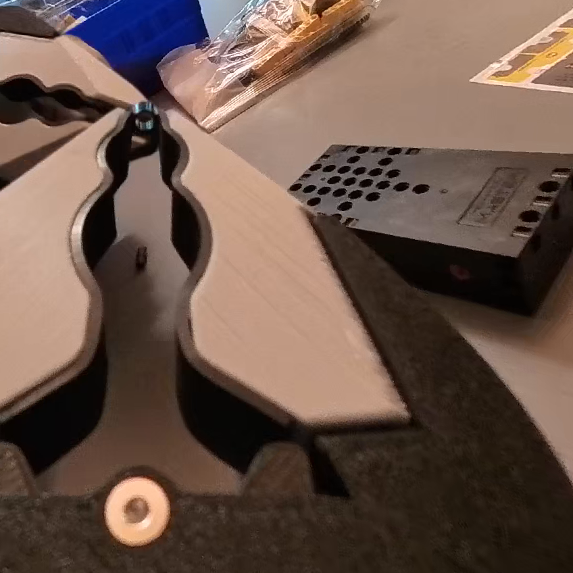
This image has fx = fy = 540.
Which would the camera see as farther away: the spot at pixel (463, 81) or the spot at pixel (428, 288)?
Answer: That's the spot at pixel (463, 81).
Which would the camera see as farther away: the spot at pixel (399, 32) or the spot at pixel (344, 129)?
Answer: That's the spot at pixel (399, 32).
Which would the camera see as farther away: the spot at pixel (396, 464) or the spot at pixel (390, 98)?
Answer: That's the spot at pixel (390, 98).
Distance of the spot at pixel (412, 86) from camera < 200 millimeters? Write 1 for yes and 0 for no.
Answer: 0
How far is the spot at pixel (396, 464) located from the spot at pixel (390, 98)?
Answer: Close to 309 millimeters.
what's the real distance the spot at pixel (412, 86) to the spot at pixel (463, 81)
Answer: Estimated: 30 millimeters.
